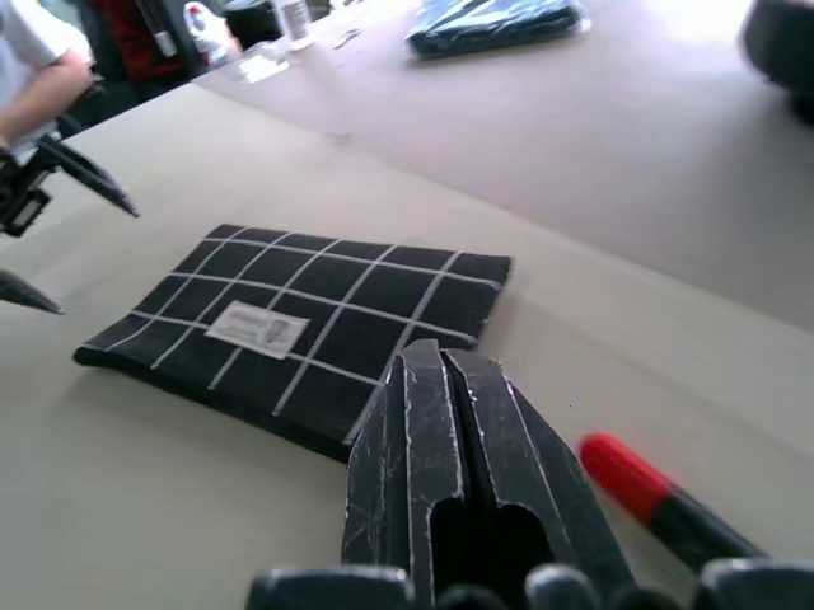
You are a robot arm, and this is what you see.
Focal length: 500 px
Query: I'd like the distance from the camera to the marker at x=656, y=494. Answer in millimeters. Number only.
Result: 155
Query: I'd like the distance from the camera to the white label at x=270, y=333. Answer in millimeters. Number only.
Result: 247
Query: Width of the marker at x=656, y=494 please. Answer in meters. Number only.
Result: 0.017
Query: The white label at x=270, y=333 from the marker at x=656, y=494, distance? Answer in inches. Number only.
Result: 6.9
